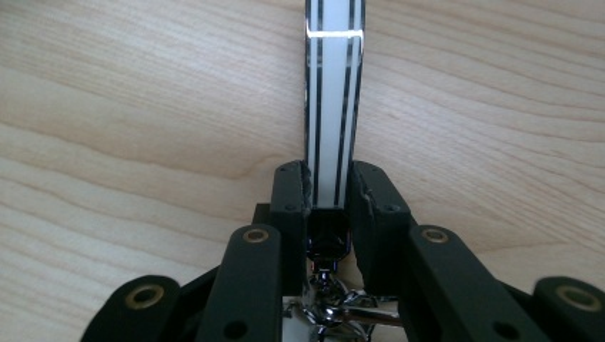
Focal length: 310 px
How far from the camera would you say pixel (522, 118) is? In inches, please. ~4.3 inches
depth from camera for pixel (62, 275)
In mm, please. ~111 millimetres
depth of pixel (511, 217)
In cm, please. ~11.1 centimetres
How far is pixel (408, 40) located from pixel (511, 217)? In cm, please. ~7.3 centimetres
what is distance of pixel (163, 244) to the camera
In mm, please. ~111 millimetres
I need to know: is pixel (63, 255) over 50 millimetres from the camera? yes
